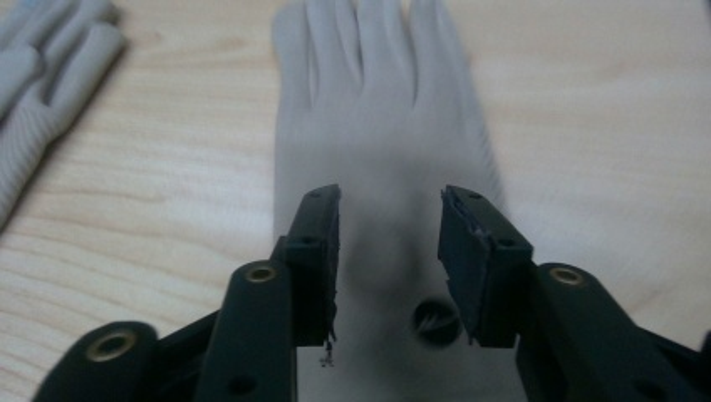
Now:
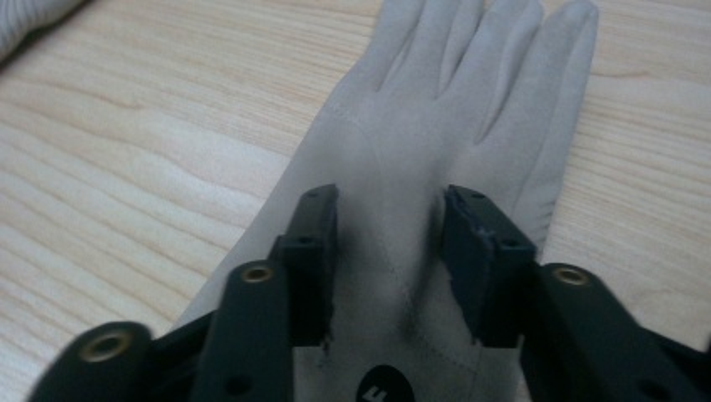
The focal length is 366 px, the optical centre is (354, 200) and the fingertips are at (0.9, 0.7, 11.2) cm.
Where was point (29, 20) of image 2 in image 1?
[45, 136]
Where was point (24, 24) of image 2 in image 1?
[41, 141]
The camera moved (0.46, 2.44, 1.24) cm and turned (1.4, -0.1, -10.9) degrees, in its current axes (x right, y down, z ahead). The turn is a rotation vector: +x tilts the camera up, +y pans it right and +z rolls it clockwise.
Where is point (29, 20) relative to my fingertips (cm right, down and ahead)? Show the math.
Match in image 1: (45, 136)
Lens distortion: small
With the camera's turn undone = (45, 136) rotated by (-1.4, 0.1, 10.9) degrees = (65, 89)
Disparity in y = 89 - 20 = 69 px
Pixels from centre = 89 - 200 = -111 px
Depth = (focal length · move down - pixels from centre · move ahead) / disparity = (366 · 2.44 - (-111) · 1.24) / 69 = (893.04 - (-137.64)) / 69 = 1030.68 / 69 = 14.9 cm
Right of the camera = (x - centre x) · depth / focal length = (29 - 354) · 14.9 / 366 = -13.2 cm
Down from the camera = (y - centre y) · depth / focal length = (20 - 200) · 14.9 / 366 = -7.3 cm
Offset = (right, down, depth) - fingertips = (-13.2, -7.3, 14.9) - (0.9, 0.7, 11.2) = (-14.1, -8.0, 3.7) cm
Between the fingers? no
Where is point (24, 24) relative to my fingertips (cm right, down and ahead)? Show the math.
Match in image 1: (41, 141)
Lens distortion: small
With the camera's turn undone = (41, 141) rotated by (-1.4, 0.1, 10.9) degrees = (60, 93)
Disparity in y = 93 - 24 = 69 px
Pixels from centre = 93 - 200 = -107 px
Depth = (focal length · move down - pixels from centre · move ahead) / disparity = (366 · 2.44 - (-107) · 1.24) / 69 = (893.04 - (-132.68)) / 69 = 1025.72 / 69 = 14.9 cm
Right of the camera ≈ -13.6 cm
Down from the camera ≈ -7.2 cm
Offset = (right, down, depth) - fingertips = (-13.6, -7.2, 14.9) - (0.9, 0.7, 11.2) = (-14.5, -7.9, 3.7) cm
Between the fingers? no
